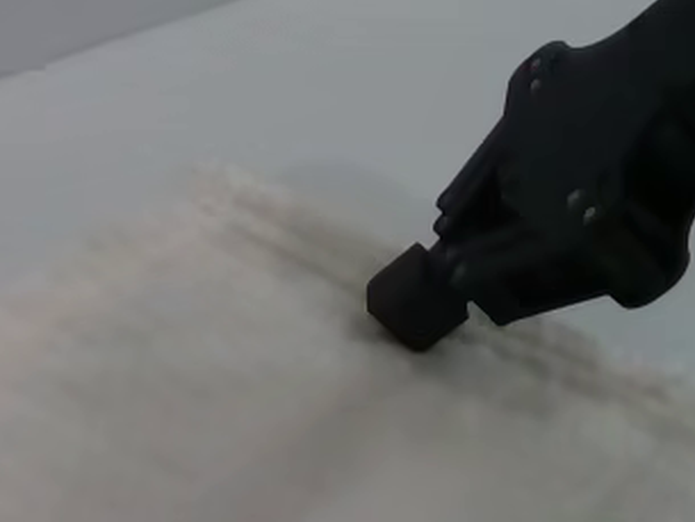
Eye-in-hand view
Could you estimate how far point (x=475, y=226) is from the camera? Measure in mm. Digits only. 345
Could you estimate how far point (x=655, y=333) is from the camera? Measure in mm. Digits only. 398
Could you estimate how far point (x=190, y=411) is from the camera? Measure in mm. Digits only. 328
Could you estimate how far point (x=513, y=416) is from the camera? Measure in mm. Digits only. 348
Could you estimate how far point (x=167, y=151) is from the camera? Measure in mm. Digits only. 448
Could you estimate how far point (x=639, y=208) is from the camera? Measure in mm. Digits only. 307
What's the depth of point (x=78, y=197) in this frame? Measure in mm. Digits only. 413
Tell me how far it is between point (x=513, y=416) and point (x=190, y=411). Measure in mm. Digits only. 82
